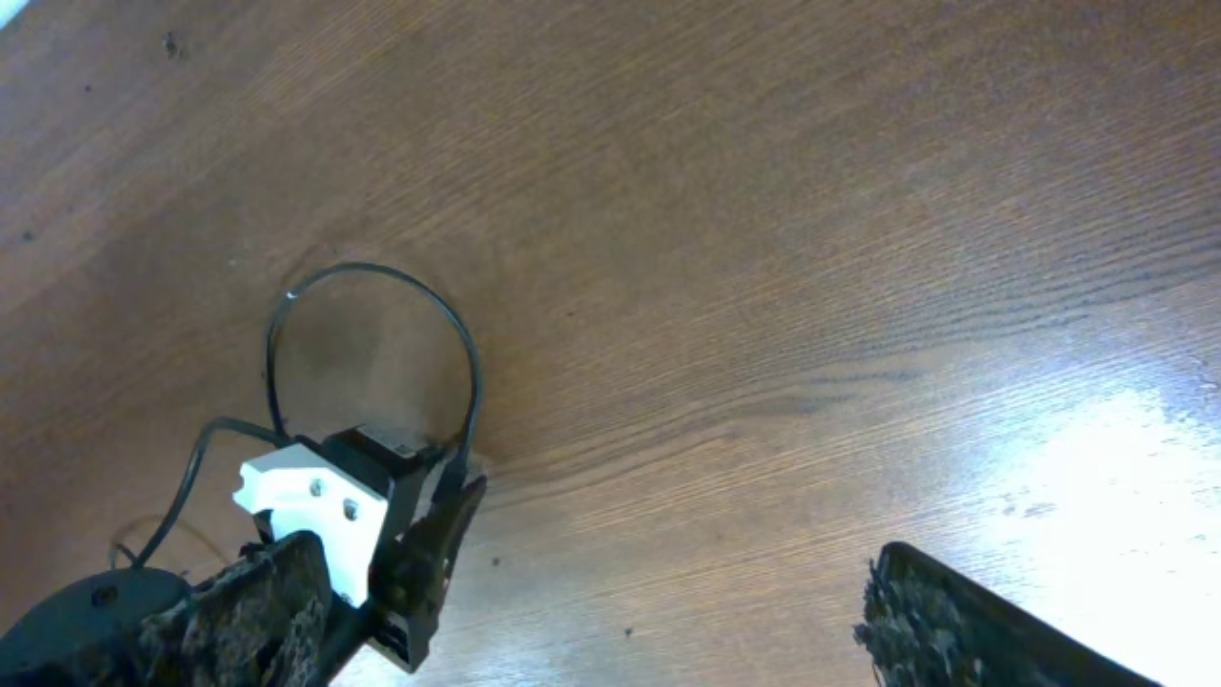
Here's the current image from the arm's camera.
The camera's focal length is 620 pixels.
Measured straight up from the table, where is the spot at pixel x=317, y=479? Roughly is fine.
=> 0.13 meters.
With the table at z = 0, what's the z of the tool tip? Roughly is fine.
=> 0.24 meters.
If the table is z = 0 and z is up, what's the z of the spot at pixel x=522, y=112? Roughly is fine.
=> 0.00 meters.
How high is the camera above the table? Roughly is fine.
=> 0.32 meters.
